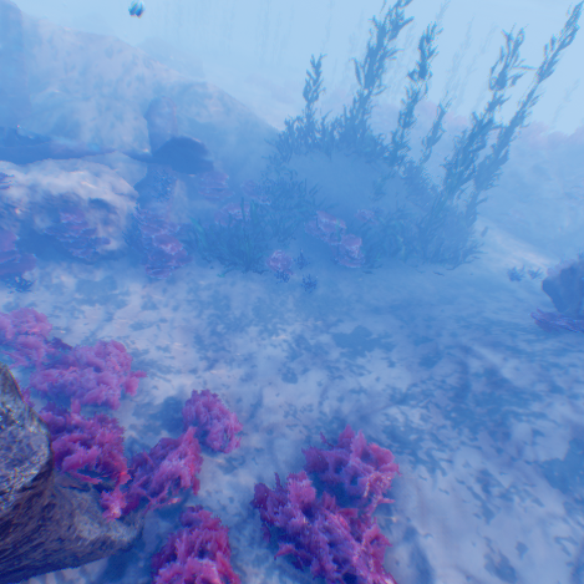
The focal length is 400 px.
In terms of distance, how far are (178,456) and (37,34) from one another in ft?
64.1

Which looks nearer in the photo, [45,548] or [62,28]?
[45,548]

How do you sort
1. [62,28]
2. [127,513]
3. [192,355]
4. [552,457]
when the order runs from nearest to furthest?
1. [127,513]
2. [552,457]
3. [192,355]
4. [62,28]

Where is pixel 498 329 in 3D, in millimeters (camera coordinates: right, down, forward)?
(5269, 993, 10200)

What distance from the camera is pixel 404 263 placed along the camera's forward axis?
44.9ft

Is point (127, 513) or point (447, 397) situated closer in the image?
point (127, 513)

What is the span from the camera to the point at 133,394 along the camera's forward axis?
27.3 ft

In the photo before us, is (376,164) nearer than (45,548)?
No

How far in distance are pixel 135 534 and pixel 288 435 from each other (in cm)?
348

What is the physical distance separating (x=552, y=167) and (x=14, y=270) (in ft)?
76.2

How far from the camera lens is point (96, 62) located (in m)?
17.4

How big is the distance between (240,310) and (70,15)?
183 ft

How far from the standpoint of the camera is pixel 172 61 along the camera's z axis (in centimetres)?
3139

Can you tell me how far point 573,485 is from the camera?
6.52 meters

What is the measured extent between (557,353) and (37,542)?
388 inches

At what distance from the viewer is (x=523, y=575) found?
5.53 m

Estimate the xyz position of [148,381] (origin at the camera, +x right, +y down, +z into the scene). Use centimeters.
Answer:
(-325, 206, 886)

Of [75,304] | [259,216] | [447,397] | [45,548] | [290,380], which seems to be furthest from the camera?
[259,216]

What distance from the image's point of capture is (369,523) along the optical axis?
19.6 feet

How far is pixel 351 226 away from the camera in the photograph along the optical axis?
14.6 m

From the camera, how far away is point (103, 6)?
6906 cm

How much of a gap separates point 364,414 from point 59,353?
276 inches

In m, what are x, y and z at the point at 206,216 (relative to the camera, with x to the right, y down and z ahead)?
(-3.09, -2.67, 14.58)
